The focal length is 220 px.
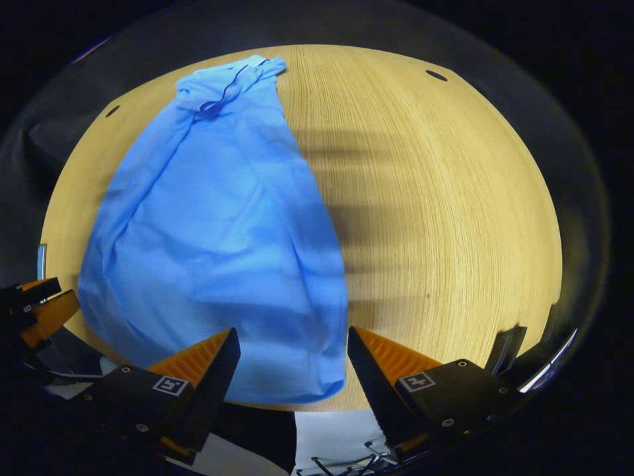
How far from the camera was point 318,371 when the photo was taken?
141 millimetres

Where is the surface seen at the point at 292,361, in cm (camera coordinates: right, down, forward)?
(-1.6, 11.0, 14.0)

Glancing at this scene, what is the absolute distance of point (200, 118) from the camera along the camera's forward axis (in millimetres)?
190

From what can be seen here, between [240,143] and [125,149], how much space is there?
234 mm

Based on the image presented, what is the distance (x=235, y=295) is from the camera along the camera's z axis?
14.9cm

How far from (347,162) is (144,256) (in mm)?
219

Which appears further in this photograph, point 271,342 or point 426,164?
point 426,164

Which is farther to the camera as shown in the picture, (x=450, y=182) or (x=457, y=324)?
(x=450, y=182)

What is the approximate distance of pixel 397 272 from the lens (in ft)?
0.53

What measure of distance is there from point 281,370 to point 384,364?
93mm

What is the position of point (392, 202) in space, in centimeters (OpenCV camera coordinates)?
(6.8, -3.5, 17.7)

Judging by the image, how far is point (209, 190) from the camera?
0.17m

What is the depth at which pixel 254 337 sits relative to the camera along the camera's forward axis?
14.2cm

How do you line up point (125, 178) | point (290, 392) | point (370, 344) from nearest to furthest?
point (370, 344)
point (290, 392)
point (125, 178)

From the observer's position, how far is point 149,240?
0.15 m

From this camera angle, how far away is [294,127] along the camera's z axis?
7.83 inches

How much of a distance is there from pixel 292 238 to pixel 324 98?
0.695 ft

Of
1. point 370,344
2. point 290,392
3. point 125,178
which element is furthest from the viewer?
point 125,178

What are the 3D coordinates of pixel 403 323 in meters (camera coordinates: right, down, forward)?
(0.075, 0.079, 0.153)

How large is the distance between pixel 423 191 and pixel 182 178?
237mm

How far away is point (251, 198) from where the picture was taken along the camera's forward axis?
0.17 metres

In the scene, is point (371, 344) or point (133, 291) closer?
point (371, 344)

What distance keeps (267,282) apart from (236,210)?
0.241 ft
